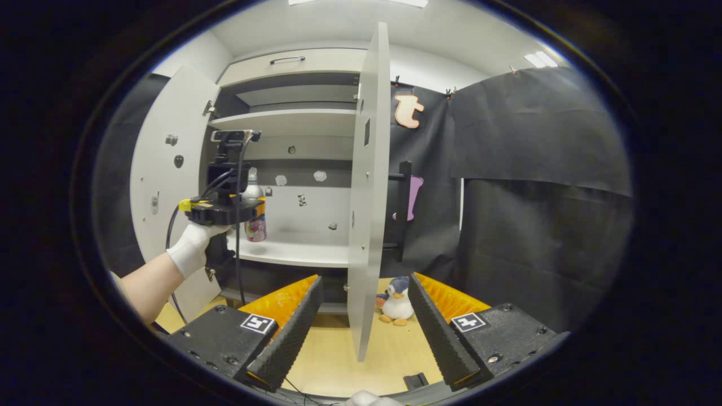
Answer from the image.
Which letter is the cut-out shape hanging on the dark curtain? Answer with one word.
T
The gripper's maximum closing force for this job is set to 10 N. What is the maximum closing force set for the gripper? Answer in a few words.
10 N
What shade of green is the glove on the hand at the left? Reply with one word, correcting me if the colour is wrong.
White
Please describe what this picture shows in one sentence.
A wide-angle view past black and orange gripper jaws shows an open white cabinet, a gloved hand holding a black device at the left, and a plush toy on the floor in front of dark curtains.
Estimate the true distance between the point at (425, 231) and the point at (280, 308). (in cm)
around 108.0cm
